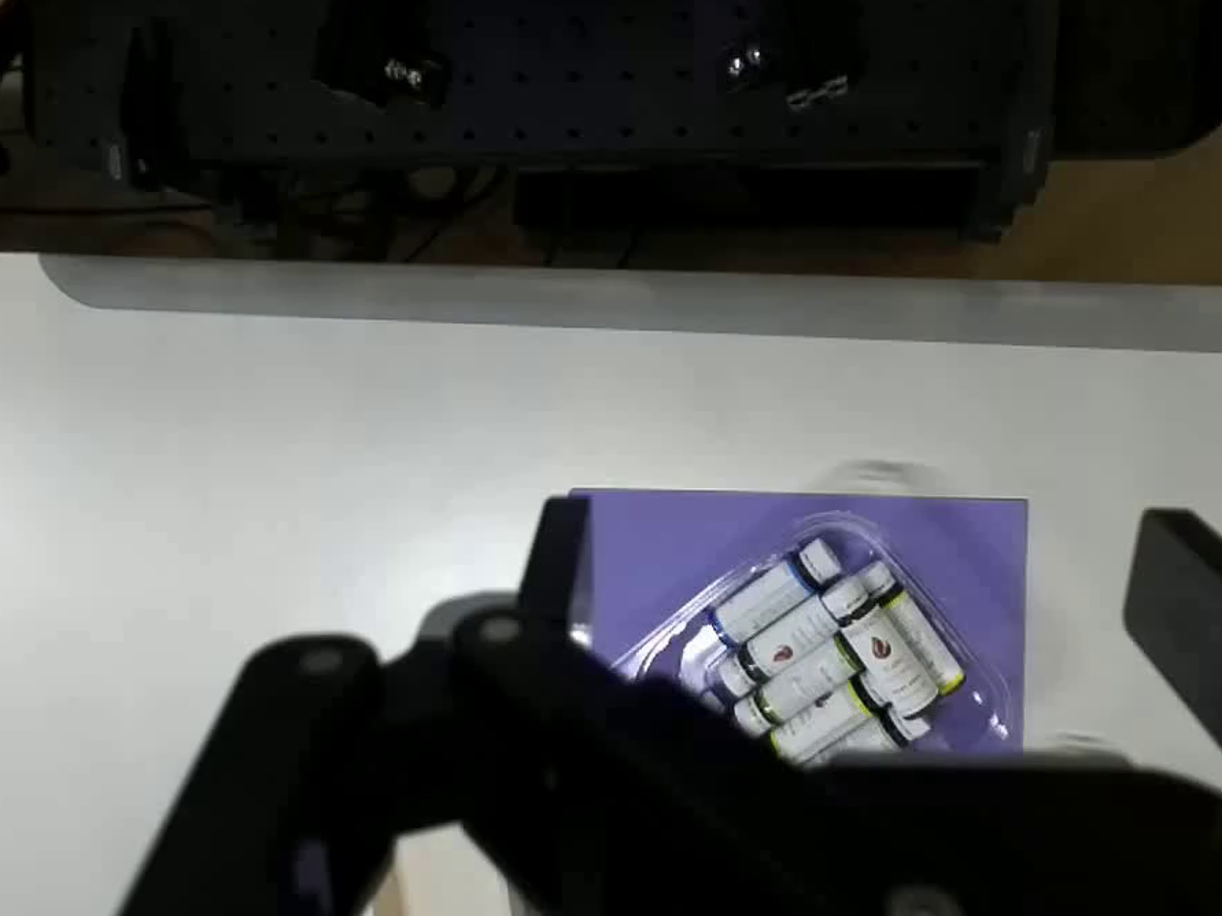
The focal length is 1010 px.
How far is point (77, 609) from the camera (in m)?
0.671
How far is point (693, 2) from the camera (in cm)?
55.6
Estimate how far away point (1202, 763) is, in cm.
54.4
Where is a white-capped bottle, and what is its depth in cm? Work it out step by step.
Pixel: (888, 591)
Endpoints: (870, 565), (956, 687)
Apparent size = √((956 - 870)² + (687 - 565)²) = 149 px
Actual size ≈ 8.1 cm
Depth = focal length × actual size / apparent size = 1010 × 8.1 / 149 = 54.9 cm
